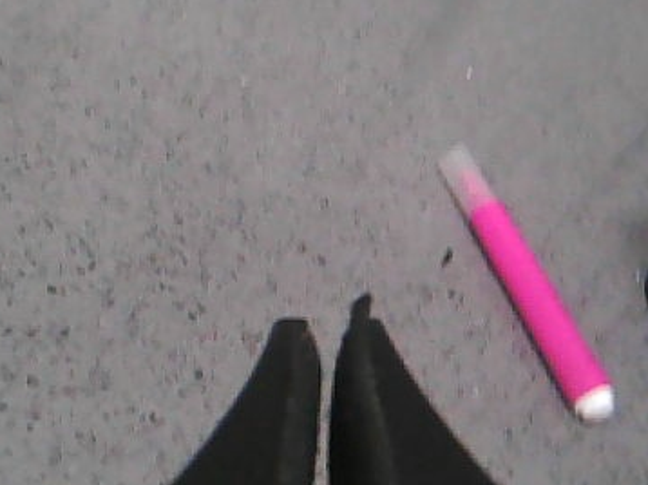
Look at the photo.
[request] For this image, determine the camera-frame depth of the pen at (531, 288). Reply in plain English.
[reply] Around 0.344 m.
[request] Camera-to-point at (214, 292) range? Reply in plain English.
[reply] 0.310 m, roughly.
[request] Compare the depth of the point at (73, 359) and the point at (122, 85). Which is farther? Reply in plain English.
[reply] The point at (122, 85) is further away.
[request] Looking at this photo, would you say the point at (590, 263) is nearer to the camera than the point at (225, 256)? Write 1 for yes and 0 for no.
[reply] 0
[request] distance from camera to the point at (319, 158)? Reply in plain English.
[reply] About 0.379 m from the camera.
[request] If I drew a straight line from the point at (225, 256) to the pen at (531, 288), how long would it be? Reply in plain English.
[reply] Somewhere around 0.117 m.
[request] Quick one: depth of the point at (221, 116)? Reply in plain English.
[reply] Roughly 0.375 m.
